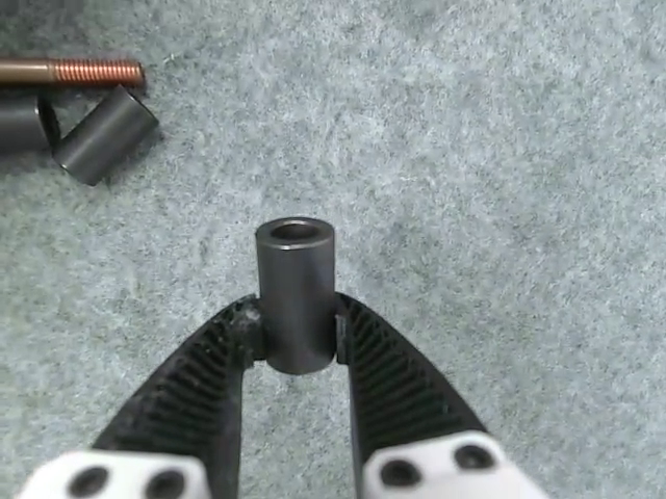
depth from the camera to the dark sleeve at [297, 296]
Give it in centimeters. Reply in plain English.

The z-distance from the camera to the dark sleeve at [297, 296] is 11.1 centimeters.

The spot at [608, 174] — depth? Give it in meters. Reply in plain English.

The distance from the camera to the spot at [608, 174] is 0.230 meters.

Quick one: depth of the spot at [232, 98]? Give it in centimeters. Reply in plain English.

In this image, the depth of the spot at [232, 98] is roughly 18.3 centimeters.

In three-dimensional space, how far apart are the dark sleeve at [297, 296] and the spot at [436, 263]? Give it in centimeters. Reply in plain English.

The actual distance between the dark sleeve at [297, 296] and the spot at [436, 263] is close to 12.0 centimeters.

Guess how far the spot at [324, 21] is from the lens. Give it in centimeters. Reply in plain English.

The distance from the camera to the spot at [324, 21] is 18.7 centimeters.

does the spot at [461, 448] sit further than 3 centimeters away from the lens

yes

